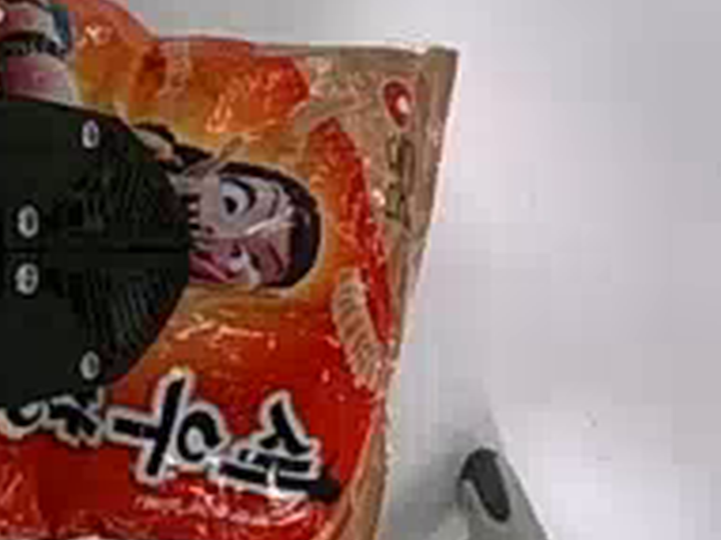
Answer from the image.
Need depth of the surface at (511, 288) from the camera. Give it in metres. 0.425 metres
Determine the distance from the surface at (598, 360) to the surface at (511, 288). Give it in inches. 4.2 inches
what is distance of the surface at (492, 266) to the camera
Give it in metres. 0.411 metres
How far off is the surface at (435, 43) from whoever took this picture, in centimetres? 34.6 centimetres
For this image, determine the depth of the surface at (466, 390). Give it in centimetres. 43.0 centimetres
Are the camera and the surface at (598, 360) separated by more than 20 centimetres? Yes
